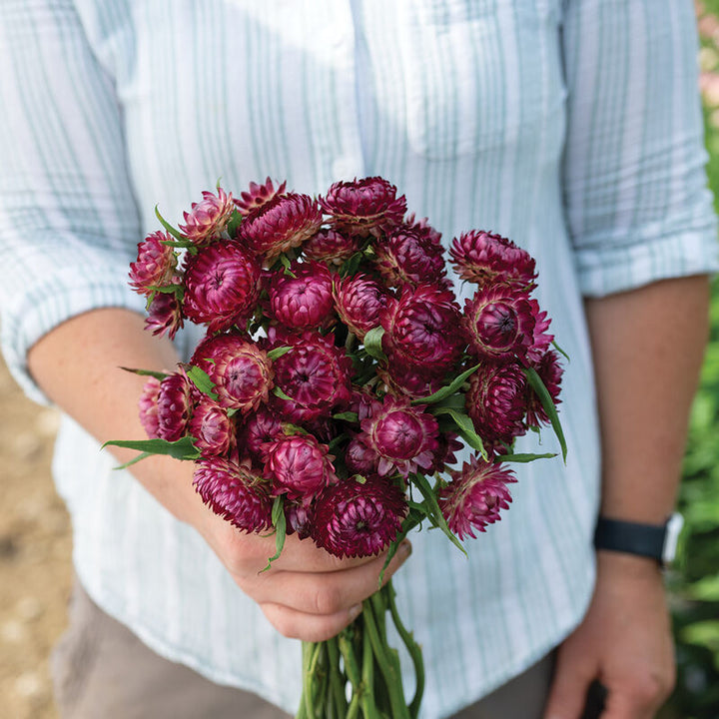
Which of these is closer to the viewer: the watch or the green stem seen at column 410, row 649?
The green stem, it seems.
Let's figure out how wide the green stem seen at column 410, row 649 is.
About 8 mm, judging by the image.
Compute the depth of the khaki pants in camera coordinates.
Approximately 874 mm.
